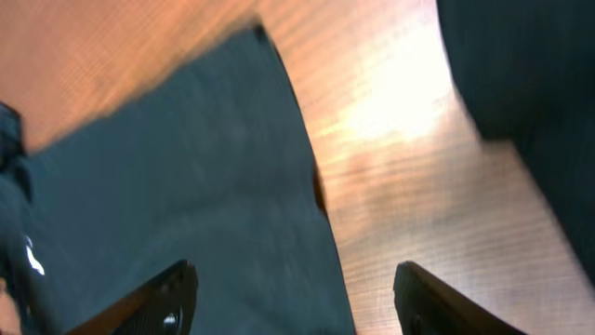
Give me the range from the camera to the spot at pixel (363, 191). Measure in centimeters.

17.7 cm

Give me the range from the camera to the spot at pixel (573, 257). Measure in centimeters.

13.9 cm

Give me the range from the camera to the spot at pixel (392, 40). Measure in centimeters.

15.3 cm

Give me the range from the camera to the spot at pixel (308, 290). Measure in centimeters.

21.1 cm

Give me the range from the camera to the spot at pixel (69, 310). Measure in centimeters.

38.7 cm

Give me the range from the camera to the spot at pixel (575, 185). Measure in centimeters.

13.2 cm

